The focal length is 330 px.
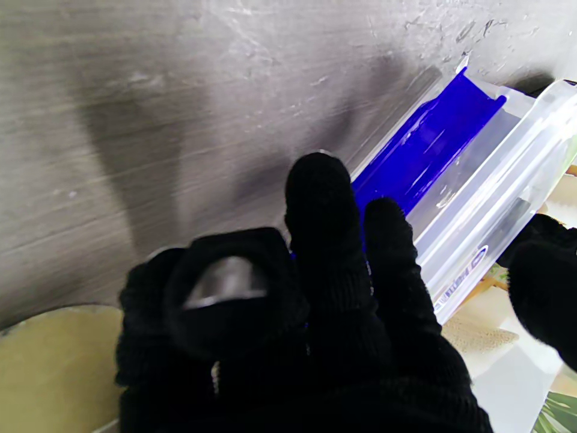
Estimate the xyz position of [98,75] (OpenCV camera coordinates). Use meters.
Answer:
(-0.049, -0.037, 0.092)

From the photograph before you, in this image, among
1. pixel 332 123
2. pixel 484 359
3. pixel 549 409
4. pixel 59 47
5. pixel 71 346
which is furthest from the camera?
pixel 484 359

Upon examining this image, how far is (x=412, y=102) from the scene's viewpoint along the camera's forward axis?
0.614 ft

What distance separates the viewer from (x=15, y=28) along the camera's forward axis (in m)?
0.078

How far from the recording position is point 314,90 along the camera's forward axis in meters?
0.139

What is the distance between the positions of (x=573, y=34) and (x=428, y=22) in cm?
26.8

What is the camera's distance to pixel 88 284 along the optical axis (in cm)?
12.8

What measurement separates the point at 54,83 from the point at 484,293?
63.1 centimetres

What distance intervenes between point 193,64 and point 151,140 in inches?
1.08

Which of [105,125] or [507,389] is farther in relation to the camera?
[507,389]

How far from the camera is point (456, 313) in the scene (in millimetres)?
516

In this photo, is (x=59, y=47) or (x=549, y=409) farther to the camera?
(x=549, y=409)

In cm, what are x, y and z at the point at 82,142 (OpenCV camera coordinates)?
(-5.7, -2.1, 9.9)

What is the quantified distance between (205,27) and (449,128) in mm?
115

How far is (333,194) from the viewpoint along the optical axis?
0.236 ft

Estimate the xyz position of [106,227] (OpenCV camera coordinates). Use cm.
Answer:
(-6.1, 0.4, 11.9)

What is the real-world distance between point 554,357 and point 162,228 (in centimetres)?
56.3

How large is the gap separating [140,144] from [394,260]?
8.9 cm

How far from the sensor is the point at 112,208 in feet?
0.382

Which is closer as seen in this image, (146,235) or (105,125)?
(105,125)

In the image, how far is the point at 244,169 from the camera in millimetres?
141

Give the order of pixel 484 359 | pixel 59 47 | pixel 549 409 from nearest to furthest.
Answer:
pixel 59 47, pixel 549 409, pixel 484 359

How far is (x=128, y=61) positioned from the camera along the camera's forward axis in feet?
0.309
